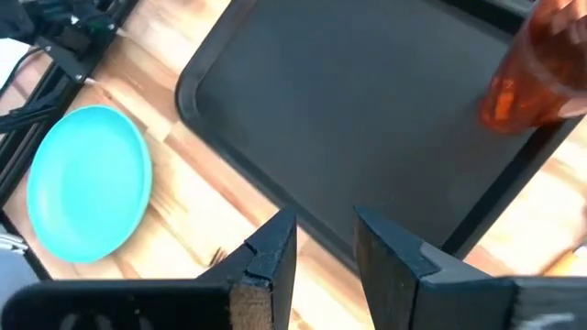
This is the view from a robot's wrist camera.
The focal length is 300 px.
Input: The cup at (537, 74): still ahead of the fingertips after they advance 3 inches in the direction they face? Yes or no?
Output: Yes
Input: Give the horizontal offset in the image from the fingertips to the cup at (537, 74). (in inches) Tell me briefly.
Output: Roughly 5.9 inches to the right for the cup at (537, 74).
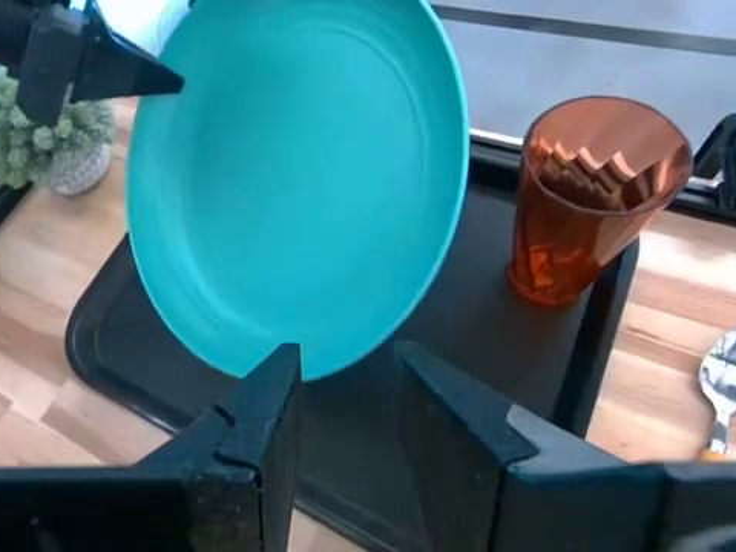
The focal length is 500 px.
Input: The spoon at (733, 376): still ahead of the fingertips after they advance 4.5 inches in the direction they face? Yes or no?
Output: Yes
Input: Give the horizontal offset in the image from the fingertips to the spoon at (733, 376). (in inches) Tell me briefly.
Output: Roughly 11.8 inches to the right for the spoon at (733, 376).
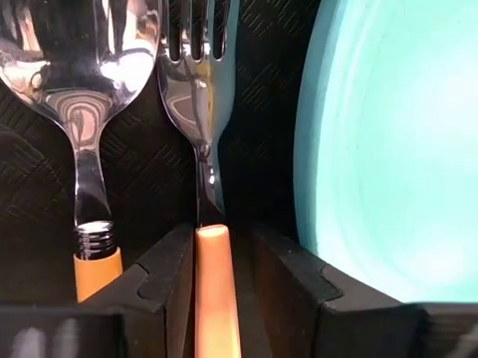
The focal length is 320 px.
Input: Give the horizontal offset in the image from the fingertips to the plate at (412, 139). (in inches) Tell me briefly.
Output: Roughly 2.7 inches to the right for the plate at (412, 139).
